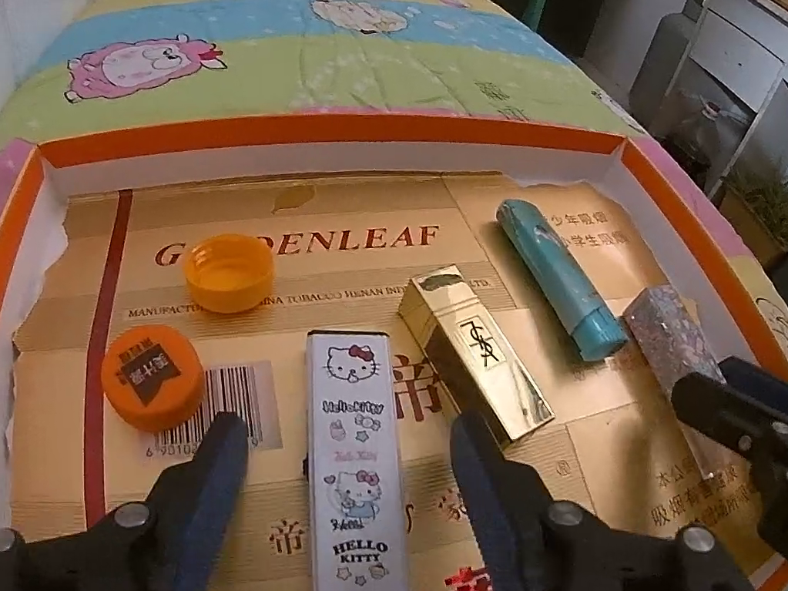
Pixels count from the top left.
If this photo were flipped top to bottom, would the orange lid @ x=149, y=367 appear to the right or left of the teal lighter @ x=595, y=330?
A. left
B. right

A

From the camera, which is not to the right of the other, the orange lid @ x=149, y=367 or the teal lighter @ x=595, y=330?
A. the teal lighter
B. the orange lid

B

